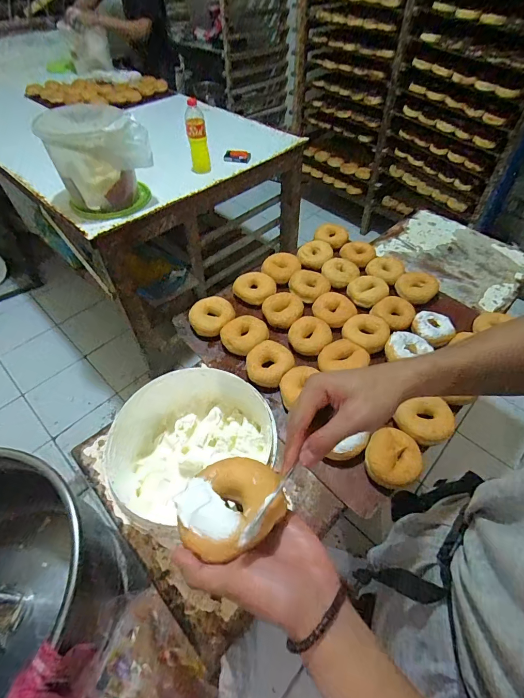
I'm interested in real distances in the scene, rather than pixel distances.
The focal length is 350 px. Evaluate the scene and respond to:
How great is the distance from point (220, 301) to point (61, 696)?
73.4cm

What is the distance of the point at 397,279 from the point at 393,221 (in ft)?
6.03

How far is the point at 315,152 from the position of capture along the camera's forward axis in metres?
2.40

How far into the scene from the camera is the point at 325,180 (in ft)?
8.54

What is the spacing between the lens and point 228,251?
5.766 ft

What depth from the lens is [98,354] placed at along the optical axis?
1807 mm

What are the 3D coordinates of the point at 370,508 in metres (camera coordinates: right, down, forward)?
(0.176, 0.255, 0.570)

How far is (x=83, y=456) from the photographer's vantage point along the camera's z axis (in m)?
0.64

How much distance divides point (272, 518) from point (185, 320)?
577mm

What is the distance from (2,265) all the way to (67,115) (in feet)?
5.08

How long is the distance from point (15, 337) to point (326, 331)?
2.15 m

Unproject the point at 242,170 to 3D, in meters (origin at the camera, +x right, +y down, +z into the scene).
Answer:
(-0.076, -0.713, 1.371)

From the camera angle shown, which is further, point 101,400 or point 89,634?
point 101,400

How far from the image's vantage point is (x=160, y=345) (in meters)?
1.55

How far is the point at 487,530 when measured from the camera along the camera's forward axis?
32.6 centimetres

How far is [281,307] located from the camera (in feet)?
2.70

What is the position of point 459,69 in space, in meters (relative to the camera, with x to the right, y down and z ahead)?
(0.945, -1.340, 1.597)

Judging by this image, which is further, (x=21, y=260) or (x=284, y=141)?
(x=21, y=260)

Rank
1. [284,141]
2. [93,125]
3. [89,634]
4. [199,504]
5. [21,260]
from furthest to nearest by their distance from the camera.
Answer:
[21,260], [284,141], [93,125], [89,634], [199,504]

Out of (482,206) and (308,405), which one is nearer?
(308,405)

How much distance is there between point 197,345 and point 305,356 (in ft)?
0.80

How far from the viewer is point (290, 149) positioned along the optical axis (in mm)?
1542

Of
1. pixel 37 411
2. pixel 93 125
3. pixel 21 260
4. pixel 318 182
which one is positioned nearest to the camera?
pixel 93 125
